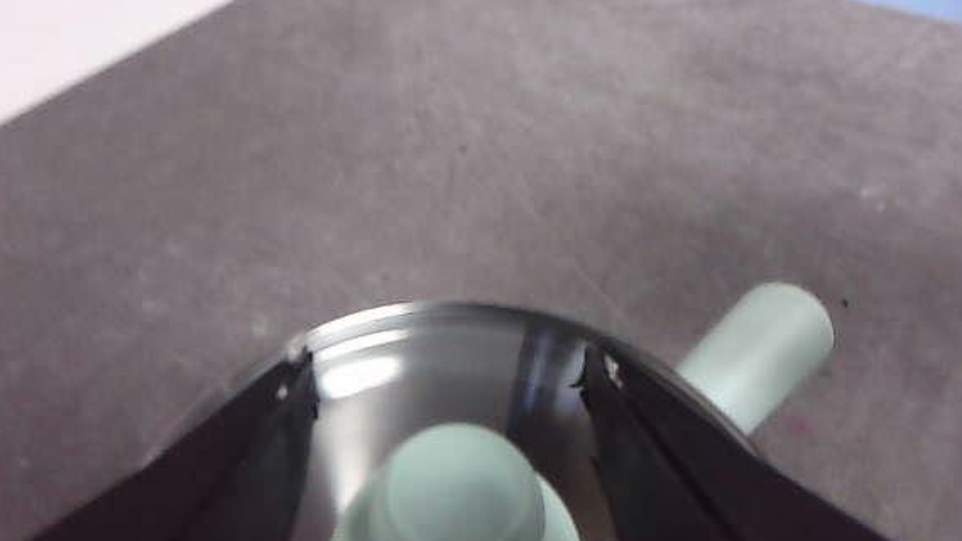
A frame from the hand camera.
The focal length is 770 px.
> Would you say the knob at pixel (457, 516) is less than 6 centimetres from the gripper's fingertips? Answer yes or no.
Yes
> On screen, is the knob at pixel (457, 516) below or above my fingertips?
Below
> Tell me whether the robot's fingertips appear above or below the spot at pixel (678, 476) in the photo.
Above
